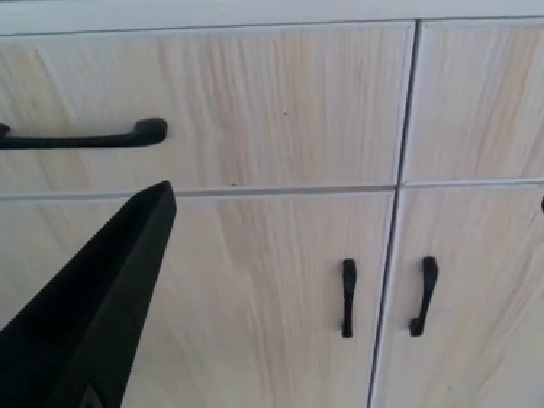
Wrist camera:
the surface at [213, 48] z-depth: 0.285 meters.
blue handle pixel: Can't see any blue handle.
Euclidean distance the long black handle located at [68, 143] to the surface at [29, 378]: 0.281 meters.
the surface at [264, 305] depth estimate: 0.506 meters.
